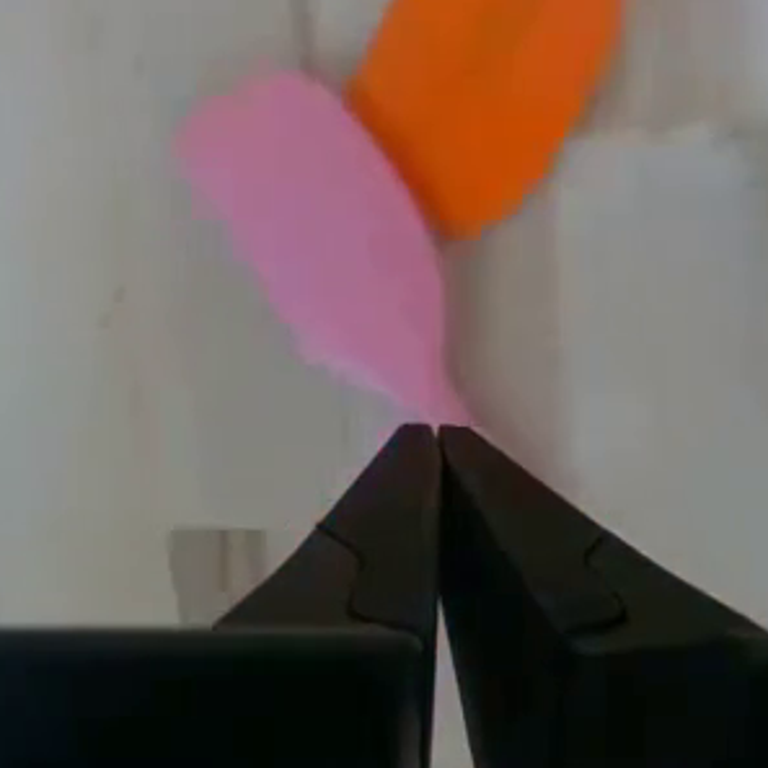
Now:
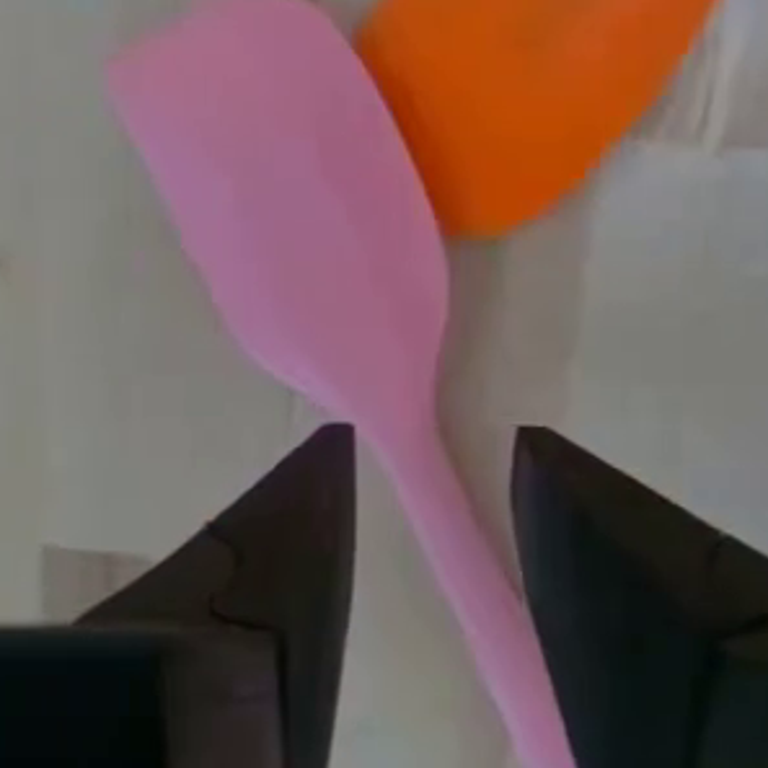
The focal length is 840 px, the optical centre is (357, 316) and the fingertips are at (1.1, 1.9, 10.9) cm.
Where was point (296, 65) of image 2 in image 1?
[300, 121]
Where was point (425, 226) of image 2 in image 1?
[420, 240]
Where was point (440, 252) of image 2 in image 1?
[435, 258]
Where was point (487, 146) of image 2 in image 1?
[458, 160]
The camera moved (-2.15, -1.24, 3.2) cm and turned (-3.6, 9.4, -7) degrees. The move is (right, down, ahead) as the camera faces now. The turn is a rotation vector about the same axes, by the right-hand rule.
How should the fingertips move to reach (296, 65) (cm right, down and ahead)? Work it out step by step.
Match in image 1: (300, 121)
Lens distortion: small
Without the rotation = (300, 121) rotated by (3.6, -9.4, 7) degrees = (186, 45)
Parallax in x = 186 − 296 = -110 px
Pixels from centre = 186 − 357 = -171 px
Depth = (focal length × move right − pixels from centre × move ahead) / parallax = (840 × (-2.15) − (-171) × 3.2) / (-110) = (-1806 − (-547.2)) / (-110) = -1258.8 / (-110) = 11.4 cm
Right of the camera = (x − centre x) × depth / focal length = (296 − 357) × 11.4 / 840 = -0.8 cm
Down from the camera = (y − centre y) × depth / focal length = (65 − 316) × 11.4 / 840 = -3.4 cm
Offset = (right, down, depth) − fingertips = (-0.8, -3.4, 11.4) − (1.1, 1.9, 10.9) = (-1.9, -5.3, 0.5) cm
Is that point where the fingertips would close? no
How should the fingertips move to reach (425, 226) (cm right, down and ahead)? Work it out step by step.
Match in image 1: (420, 240)
Lens distortion: small
Without the rotation = (420, 240) rotated by (3.6, -9.4, 7) degrees = (294, 186)
Parallax in x = 294 − 425 = -131 px
Pixels from centre = 294 − 357 = -63 px
Depth = (focal length × move right − pixels from centre × move ahead) / parallax = (840 × (-2.15) − (-63) × 3.2) / (-131) = (-1806 − (-201.6)) / (-131) = -1604.4 / (-131) = 12.2 cm
Right of the camera = (x − centre x) × depth / focal length = (425 − 357) × 12.2 / 840 = 1.0 cm
Down from the camera = (y − centre y) × depth / focal length = (226 − 316) × 12.2 / 840 = -1.3 cm
Offset = (right, down, depth) − fingertips = (1.0, -1.3, 12.2) − (1.1, 1.9, 10.9) = (-0.1, -3.2, 1.3) cm
Is that point where the fingertips would close? no
